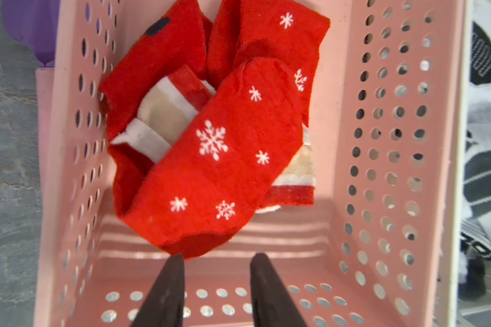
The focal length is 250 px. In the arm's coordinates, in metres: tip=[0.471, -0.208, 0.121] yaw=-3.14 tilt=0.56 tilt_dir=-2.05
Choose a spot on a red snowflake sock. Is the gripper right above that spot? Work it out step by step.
Red snowflake sock: pixel (200, 193)
Spot straight below the gripper: (184, 218)
Error right in the image ≈ 0.010 m
Error up in the image ≈ 0.013 m
Image right, in the arm's axes = (cos(yaw), sin(yaw)) = (cos(-3.14), sin(-3.14)) = (-1.000, -0.002)
Image up, in the arm's axes = (-sin(yaw), cos(yaw)) = (0.002, -1.000)
Move = error right × image right + error up × image up = 0.010 × (-1.000, -0.002) + 0.013 × (0.002, -1.000) = (-0.010, -0.013) m
Target = tip + move = (0.471, -0.208) + (-0.010, -0.013) = (0.461, -0.221) m
Distance to move = √((-0.010)² + (-0.013)²) = 0.016 m
Lined up (within 0.02 m)? 0.016 < 0.02, so yes
